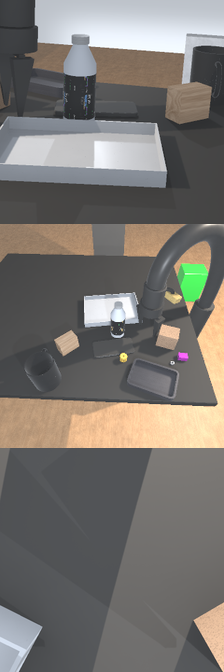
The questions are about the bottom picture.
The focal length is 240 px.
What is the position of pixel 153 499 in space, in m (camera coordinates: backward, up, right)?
(-0.126, 0.033, 0.022)

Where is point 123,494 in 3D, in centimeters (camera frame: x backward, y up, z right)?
(-12.6, 3.5, 0.6)

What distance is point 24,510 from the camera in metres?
0.132

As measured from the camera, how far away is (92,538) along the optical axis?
13.3 cm

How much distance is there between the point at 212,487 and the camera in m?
0.122

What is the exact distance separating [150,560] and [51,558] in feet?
0.187

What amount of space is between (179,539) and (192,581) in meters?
0.026

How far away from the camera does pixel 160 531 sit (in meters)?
0.129

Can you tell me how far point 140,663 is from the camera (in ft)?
0.489

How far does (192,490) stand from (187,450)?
0.021 meters

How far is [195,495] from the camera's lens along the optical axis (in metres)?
0.124

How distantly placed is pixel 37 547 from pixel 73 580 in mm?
27

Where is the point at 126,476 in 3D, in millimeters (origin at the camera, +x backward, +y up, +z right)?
(-124, 44, 8)

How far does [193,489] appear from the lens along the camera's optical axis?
0.404 feet

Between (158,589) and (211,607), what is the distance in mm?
34

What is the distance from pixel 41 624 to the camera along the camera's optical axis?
0.483 ft

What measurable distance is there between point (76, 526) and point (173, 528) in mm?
54

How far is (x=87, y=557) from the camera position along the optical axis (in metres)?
0.135
